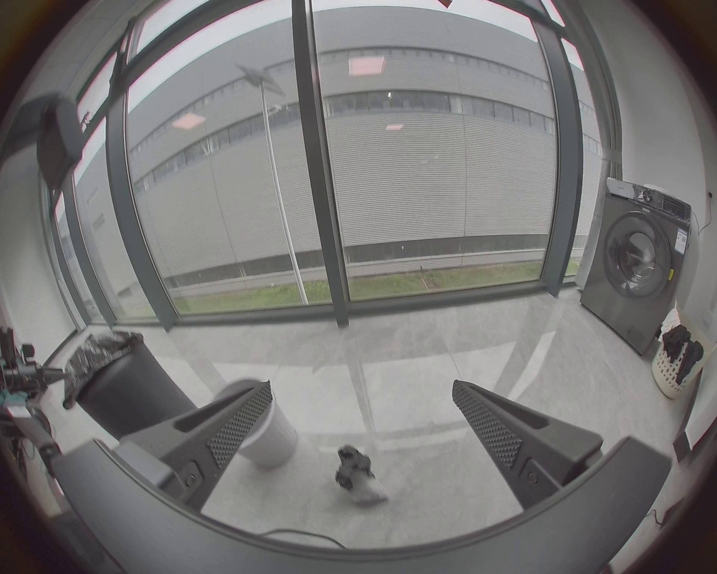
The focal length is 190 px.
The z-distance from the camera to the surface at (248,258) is 1031 mm.
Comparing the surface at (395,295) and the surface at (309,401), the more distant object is the surface at (395,295).
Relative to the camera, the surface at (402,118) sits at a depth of 680 mm.
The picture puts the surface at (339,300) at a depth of 1003 mm.
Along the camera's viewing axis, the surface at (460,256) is 1026 mm out.
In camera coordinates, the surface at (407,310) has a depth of 1103 mm.
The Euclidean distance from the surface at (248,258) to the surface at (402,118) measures 1076 mm.
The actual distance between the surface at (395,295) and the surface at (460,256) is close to 447 mm.
